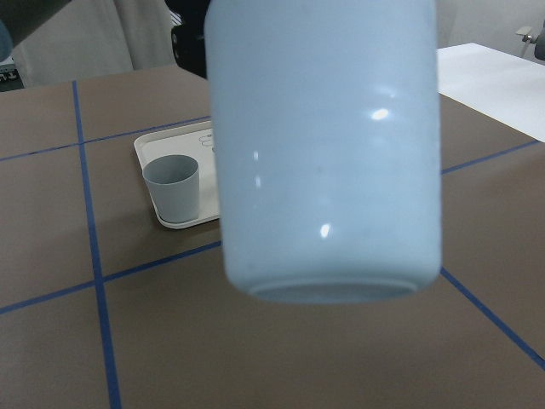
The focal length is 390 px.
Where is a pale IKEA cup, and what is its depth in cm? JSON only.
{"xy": [179, 204], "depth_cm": 54.8}
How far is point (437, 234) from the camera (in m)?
0.12
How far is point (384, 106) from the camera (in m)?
0.11
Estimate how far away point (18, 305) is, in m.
0.47
